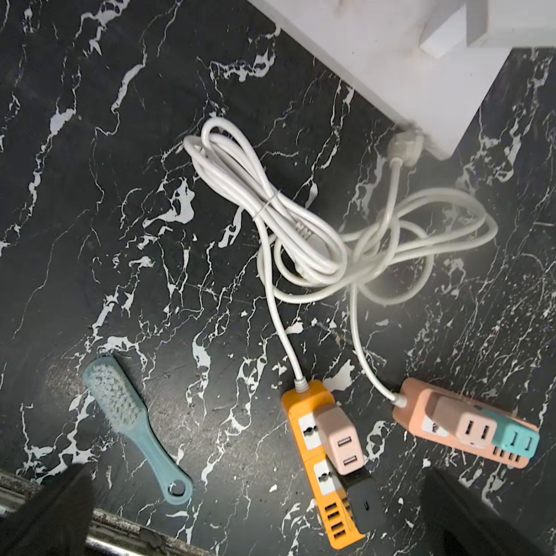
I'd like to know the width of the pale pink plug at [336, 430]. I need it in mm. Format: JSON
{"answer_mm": 31}
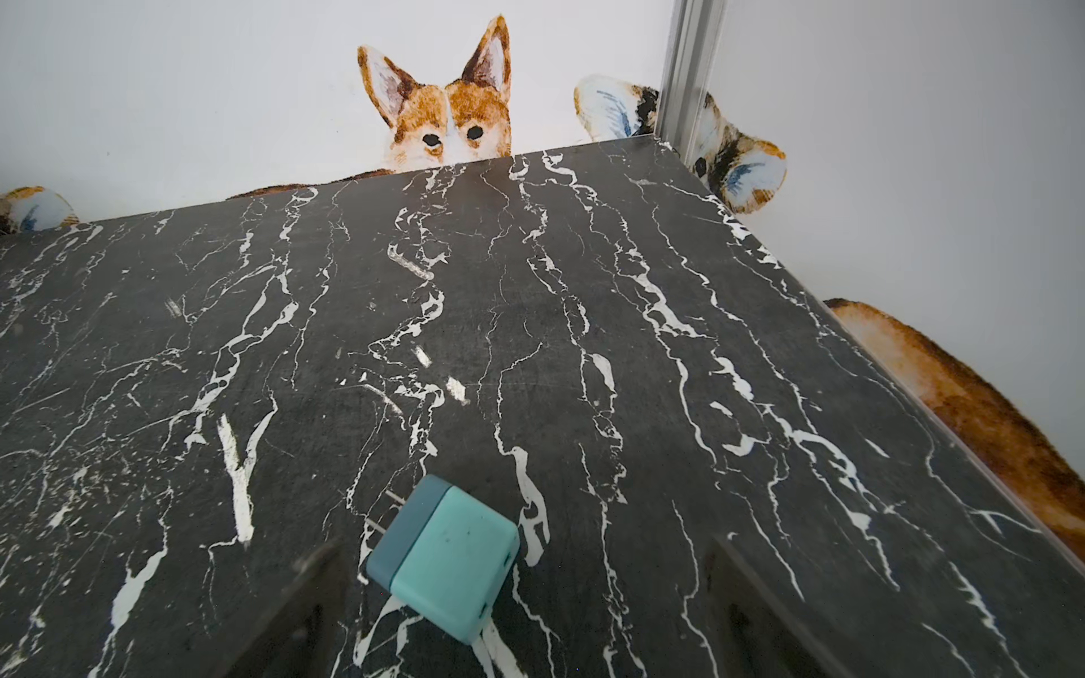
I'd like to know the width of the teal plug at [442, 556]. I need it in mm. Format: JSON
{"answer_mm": 49}
